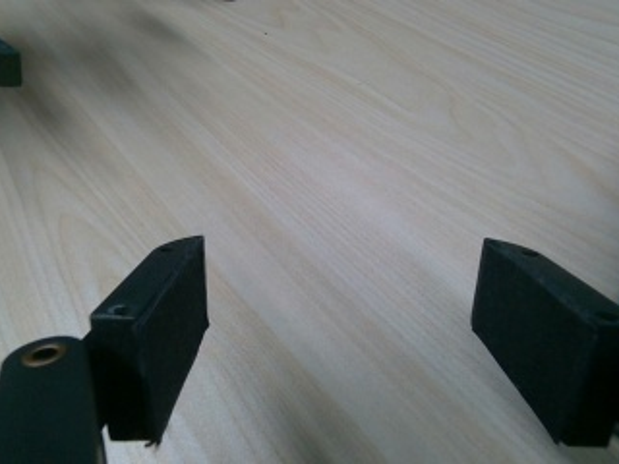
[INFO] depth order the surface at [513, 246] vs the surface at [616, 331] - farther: the surface at [513, 246]
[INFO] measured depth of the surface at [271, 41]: 0.256 m
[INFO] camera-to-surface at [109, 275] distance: 0.164 m
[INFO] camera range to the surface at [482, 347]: 0.141 m
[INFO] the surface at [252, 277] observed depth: 0.161 m
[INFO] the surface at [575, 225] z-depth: 0.167 m
